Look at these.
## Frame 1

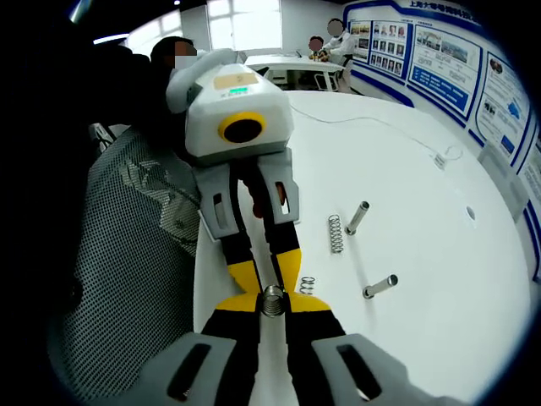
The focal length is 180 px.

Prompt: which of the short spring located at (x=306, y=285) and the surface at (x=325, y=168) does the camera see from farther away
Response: surface at (x=325, y=168)

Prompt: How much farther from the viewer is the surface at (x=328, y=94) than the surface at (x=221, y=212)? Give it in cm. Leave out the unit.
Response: 47.9

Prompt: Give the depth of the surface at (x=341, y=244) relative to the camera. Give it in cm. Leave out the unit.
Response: 21.2

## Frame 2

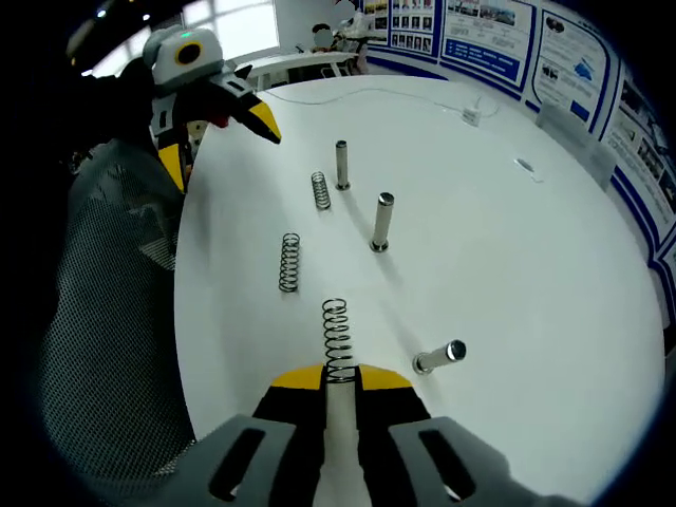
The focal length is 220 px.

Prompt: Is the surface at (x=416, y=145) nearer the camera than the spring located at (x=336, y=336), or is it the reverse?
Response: spring located at (x=336, y=336)

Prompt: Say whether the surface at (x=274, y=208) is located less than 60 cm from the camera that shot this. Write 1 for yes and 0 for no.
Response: 1

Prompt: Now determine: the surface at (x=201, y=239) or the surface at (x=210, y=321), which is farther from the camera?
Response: surface at (x=201, y=239)

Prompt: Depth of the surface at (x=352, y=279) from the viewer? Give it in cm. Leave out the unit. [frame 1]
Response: 19.0

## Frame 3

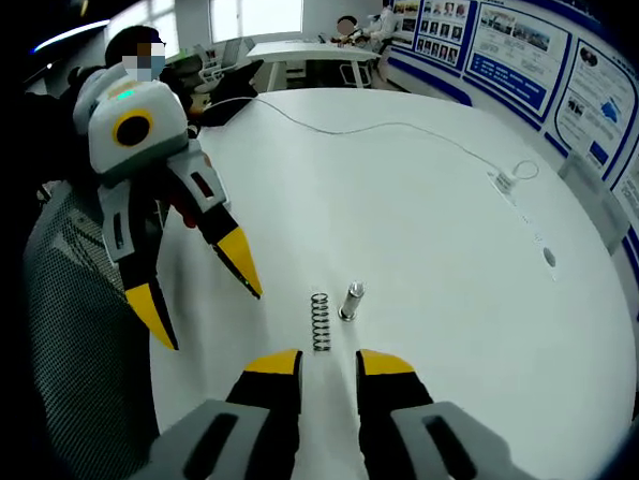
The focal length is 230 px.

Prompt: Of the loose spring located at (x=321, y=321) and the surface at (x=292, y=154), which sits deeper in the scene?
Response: surface at (x=292, y=154)

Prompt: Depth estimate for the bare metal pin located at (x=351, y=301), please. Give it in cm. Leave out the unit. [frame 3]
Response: 16.0

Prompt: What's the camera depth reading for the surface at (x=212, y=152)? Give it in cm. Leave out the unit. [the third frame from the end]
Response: 11.5

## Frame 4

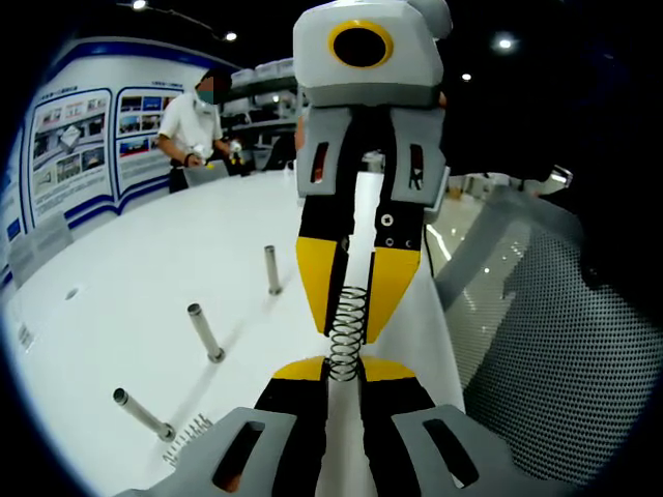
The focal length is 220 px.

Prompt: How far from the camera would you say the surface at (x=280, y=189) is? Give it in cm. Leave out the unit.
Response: 82.0

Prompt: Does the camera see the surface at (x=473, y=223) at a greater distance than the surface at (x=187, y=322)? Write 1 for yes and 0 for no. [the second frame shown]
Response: 1

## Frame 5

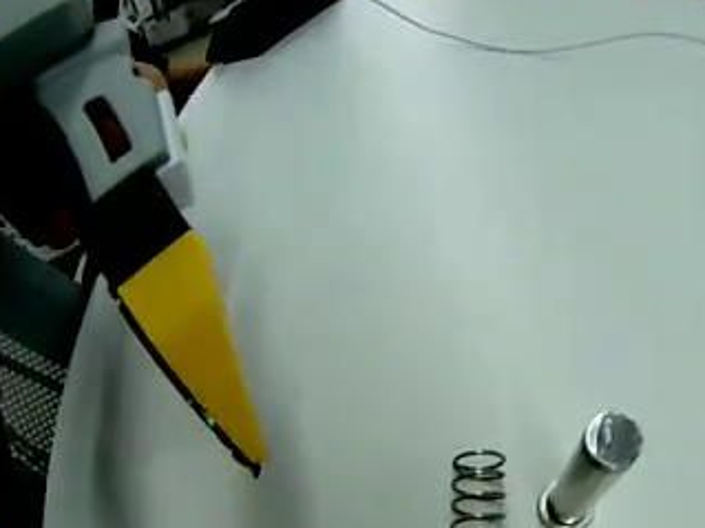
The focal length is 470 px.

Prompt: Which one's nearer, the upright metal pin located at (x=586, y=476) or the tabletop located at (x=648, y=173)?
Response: upright metal pin

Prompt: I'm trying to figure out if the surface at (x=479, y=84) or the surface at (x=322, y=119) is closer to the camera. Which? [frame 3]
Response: surface at (x=322, y=119)

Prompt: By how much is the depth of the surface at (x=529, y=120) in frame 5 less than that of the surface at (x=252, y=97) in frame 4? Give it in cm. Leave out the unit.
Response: 198.9

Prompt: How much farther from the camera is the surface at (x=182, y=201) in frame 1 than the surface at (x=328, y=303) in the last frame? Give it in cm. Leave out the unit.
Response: 8.5

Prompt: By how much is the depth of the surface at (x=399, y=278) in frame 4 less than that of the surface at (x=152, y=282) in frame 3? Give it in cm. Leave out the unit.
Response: 2.9

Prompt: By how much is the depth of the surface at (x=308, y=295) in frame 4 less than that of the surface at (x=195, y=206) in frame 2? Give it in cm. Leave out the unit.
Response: 14.4

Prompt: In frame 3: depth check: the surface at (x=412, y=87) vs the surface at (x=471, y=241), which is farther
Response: surface at (x=412, y=87)

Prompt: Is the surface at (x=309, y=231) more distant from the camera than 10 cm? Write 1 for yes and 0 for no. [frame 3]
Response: 1

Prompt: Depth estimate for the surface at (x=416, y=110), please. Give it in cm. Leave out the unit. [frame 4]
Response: 9.6

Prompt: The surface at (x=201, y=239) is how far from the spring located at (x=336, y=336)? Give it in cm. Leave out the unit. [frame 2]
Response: 18.3

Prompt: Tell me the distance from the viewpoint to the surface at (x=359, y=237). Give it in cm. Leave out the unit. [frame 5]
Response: 20.5

